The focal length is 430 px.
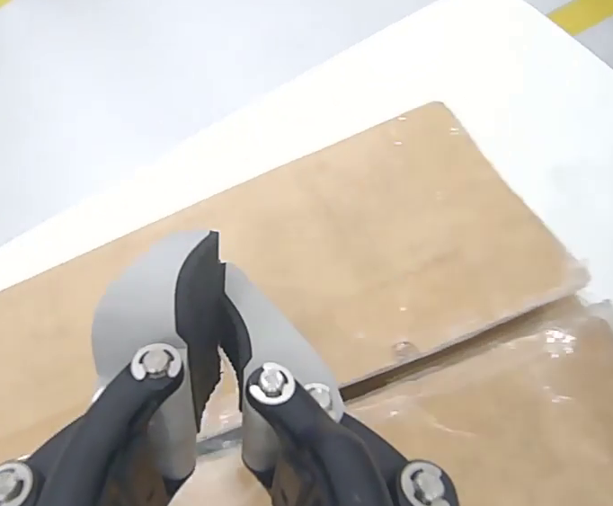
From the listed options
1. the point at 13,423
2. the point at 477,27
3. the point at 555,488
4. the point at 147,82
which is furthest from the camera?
the point at 147,82

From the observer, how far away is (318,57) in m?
1.293

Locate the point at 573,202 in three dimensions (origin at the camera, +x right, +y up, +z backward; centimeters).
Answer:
(22.4, 4.2, -40.4)

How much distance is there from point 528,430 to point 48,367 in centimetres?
22.3

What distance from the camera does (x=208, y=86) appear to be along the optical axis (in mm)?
1288

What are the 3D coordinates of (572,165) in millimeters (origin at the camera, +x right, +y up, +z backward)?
(229, 75, -416)

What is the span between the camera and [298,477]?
0.081m

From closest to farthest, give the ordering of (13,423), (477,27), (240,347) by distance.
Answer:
1. (240,347)
2. (13,423)
3. (477,27)

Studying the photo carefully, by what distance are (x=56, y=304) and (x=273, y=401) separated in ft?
0.622

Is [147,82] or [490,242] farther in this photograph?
[147,82]

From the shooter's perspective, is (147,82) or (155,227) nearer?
(155,227)

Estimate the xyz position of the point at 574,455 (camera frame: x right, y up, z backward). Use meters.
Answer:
(0.100, -0.076, -0.174)

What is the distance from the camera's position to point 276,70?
1288 mm

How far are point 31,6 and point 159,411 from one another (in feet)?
6.747

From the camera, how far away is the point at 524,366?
187 millimetres

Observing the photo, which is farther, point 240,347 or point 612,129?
point 612,129

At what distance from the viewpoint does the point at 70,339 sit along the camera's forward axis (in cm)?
21.1

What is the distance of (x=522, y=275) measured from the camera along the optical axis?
7.85 inches

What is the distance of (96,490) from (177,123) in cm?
129.9

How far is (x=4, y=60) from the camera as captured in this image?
142.5cm

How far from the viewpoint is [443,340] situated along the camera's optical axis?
19.1 cm

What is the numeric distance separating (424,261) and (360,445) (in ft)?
0.464

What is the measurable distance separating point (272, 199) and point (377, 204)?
2.10 inches
